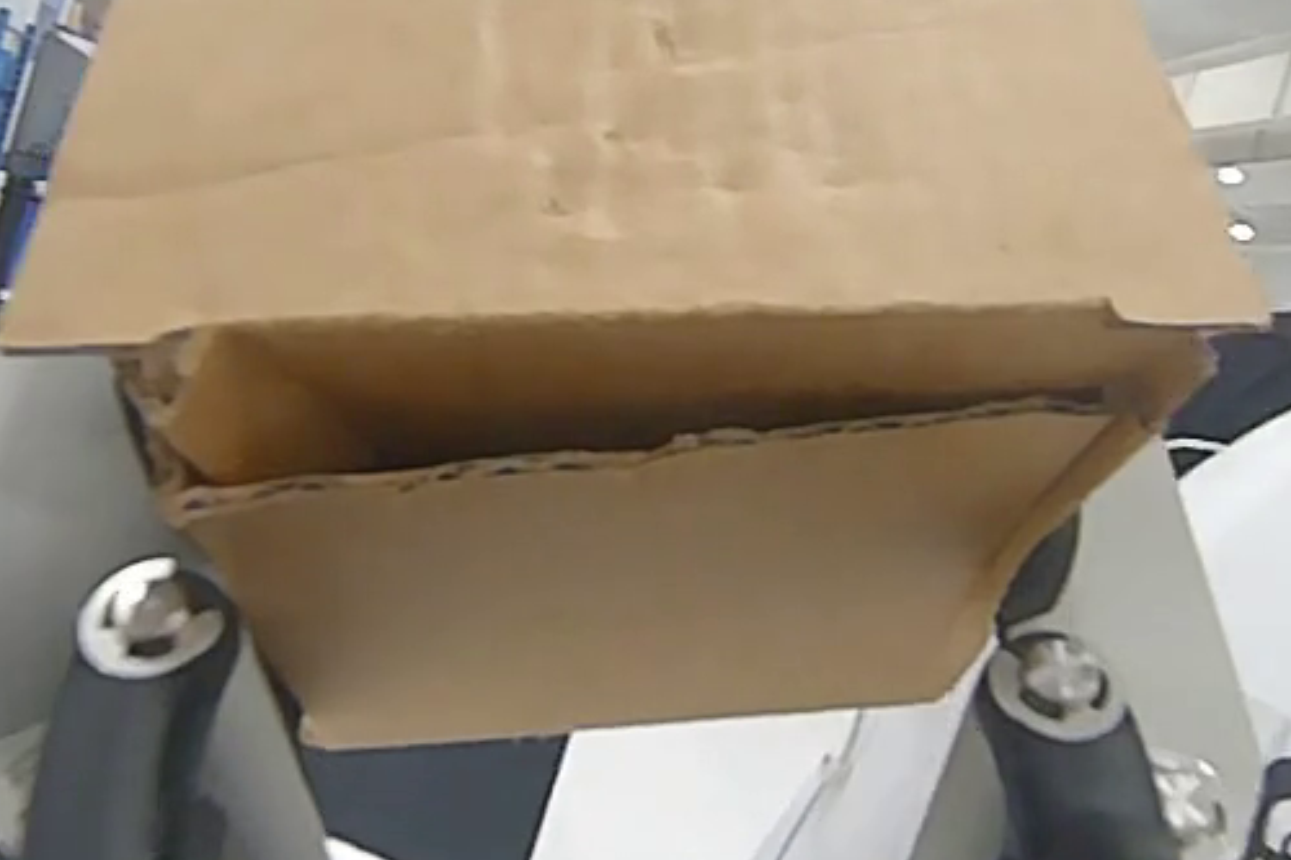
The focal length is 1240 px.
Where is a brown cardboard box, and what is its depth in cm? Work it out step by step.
Location: (626, 200)
Edge pixels: (39, 226), (1221, 220)
Size in pixels = √((1221 - 39)² + (226 - 220)²) = 1182 px
Actual size ≈ 8.4 cm
Distance from the camera = focal length · actual size / size in pixels = 1240 · 8.4 / 1182 = 8.8 cm
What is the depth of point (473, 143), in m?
0.09
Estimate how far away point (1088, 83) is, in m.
0.10
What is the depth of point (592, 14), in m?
0.10
